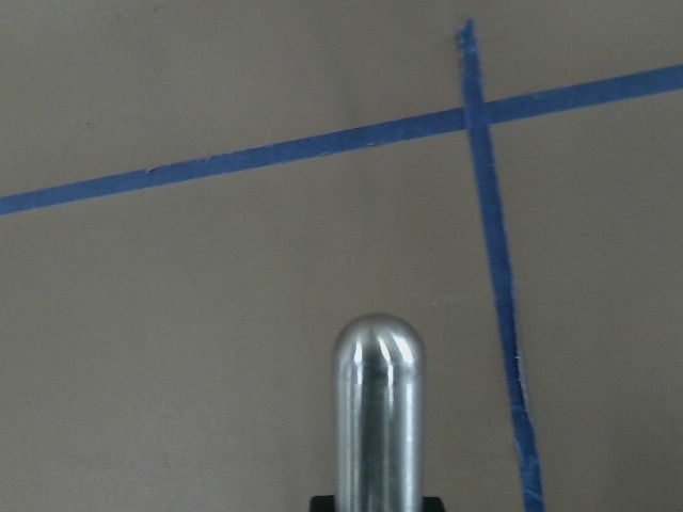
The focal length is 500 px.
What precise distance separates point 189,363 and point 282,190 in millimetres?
108

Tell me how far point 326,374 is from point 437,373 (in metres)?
0.056

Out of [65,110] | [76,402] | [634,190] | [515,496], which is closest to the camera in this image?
[634,190]

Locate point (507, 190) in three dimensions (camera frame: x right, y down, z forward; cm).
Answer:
(7.4, -3.1, 22.3)

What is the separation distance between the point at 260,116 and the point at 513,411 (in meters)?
0.187

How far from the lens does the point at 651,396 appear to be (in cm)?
22.1

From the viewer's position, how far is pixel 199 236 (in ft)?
0.846

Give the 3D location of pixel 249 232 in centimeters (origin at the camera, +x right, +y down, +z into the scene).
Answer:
(-4.7, -1.4, 25.2)

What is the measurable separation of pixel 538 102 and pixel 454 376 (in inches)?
5.13

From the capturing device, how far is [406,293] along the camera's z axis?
9.40 inches

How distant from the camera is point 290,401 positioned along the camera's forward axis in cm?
25.9

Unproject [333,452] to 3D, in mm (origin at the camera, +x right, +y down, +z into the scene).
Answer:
(-4, 101, 258)

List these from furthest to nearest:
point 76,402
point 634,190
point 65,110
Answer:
point 76,402
point 65,110
point 634,190

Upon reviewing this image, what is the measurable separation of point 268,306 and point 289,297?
0.042ft

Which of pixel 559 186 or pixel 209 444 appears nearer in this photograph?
pixel 559 186

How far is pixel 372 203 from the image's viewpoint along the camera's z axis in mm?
236

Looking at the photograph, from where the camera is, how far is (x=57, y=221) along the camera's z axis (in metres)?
0.276

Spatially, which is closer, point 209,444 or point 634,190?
point 634,190

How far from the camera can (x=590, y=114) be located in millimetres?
212

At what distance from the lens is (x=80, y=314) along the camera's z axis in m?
0.281

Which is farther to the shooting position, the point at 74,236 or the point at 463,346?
the point at 74,236

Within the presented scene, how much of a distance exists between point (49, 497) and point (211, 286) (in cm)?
18.0

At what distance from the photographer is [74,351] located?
11.23 inches
